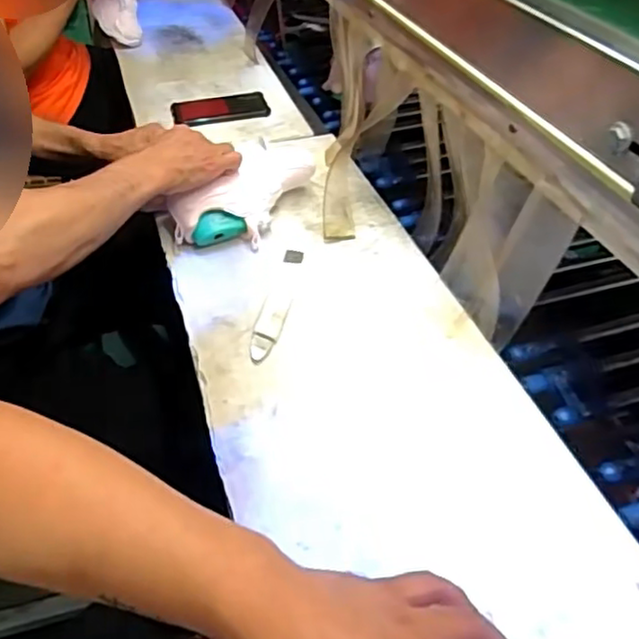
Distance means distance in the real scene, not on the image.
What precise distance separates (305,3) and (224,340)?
1.186 metres

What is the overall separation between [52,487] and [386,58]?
61.3 centimetres

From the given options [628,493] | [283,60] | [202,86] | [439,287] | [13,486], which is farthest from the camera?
[283,60]

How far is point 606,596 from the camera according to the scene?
556 mm

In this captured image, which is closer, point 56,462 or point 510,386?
point 56,462

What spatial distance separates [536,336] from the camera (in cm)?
77.4

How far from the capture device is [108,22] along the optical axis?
118.3 cm

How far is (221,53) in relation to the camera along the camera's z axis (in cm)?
119.3

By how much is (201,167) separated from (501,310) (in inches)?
14.09

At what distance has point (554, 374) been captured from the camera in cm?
74.0

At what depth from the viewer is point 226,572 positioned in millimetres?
395

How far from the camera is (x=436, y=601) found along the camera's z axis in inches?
17.69

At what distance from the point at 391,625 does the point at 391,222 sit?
1.687ft

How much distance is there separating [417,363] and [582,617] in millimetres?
233

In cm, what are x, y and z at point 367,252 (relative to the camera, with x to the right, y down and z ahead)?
(5.3, -8.6, 79.7)

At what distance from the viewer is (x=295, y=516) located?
0.571m

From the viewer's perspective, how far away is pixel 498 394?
669 mm

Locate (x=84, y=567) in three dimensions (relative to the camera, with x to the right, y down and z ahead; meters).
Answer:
(-0.138, 0.137, 0.395)

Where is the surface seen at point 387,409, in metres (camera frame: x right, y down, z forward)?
(0.058, 0.075, 0.652)

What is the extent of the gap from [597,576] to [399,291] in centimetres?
29.9

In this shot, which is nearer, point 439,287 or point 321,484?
point 321,484

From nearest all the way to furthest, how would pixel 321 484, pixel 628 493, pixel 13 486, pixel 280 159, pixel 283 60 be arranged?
1. pixel 13 486
2. pixel 321 484
3. pixel 628 493
4. pixel 280 159
5. pixel 283 60

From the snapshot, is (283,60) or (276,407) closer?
(276,407)
